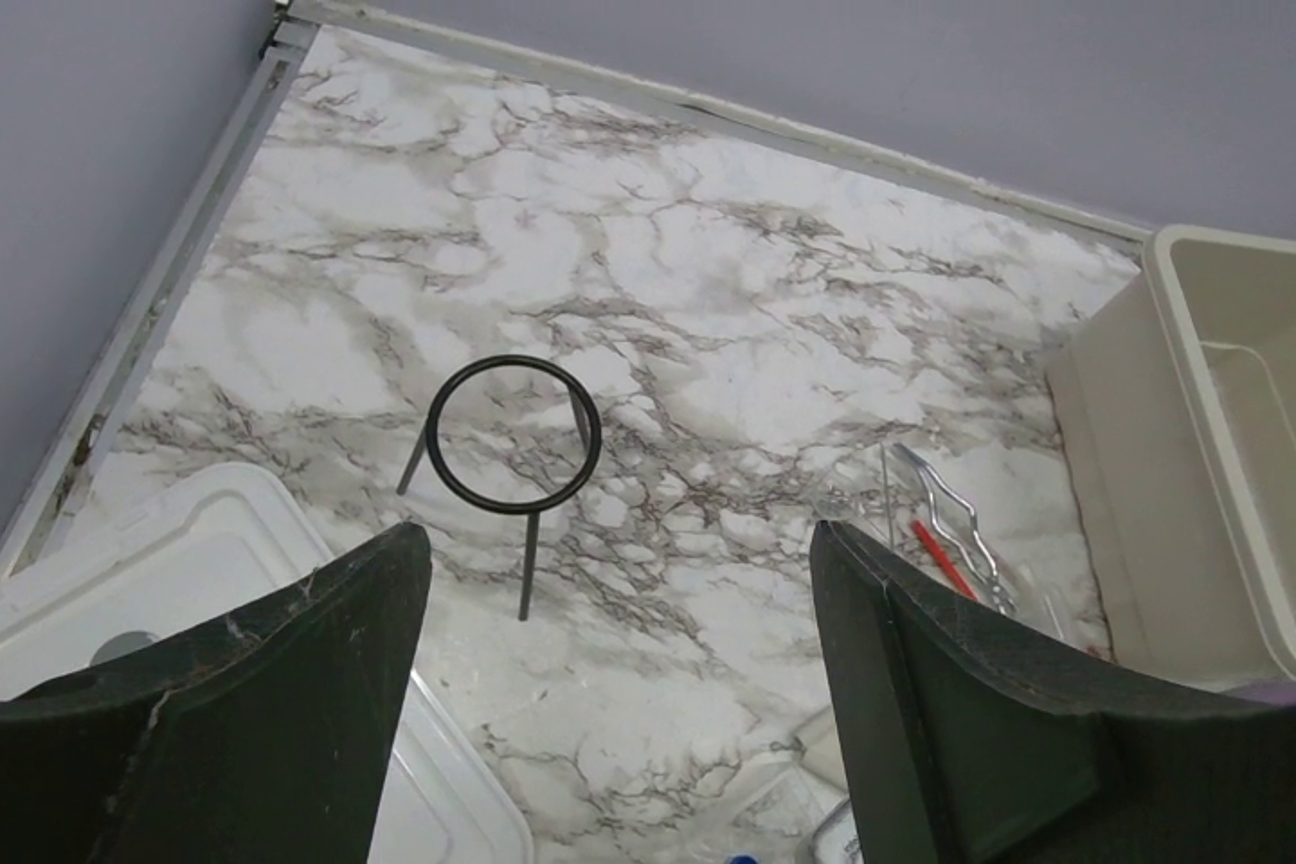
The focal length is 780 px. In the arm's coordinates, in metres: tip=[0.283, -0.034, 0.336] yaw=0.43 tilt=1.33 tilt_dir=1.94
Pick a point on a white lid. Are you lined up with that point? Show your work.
White lid: pixel (218, 540)
Going straight down, the gripper lands at: (524, 724)
Gap right in the image ≈ -0.174 m
Gap up in the image ≈ 0.091 m
Image right, in the arm's axes = (cos(yaw), sin(yaw)) = (cos(0.43), sin(0.43)) = (0.909, 0.417)
Image up, in the arm's axes = (-sin(yaw), cos(yaw)) = (-0.417, 0.909)
Move = gap right × image right + gap up × image up = -0.174 × (0.909, 0.417) + 0.091 × (-0.417, 0.909) = (-0.196, 0.010) m
Goal = tip + move = (0.283, -0.034) + (-0.196, 0.010) = (0.087, -0.024) m
Distance to move = √((-0.196)² + 0.010²) = 0.196 m
Lined up (within 0.02 m)? 0.196 ≥ 0.02, so no
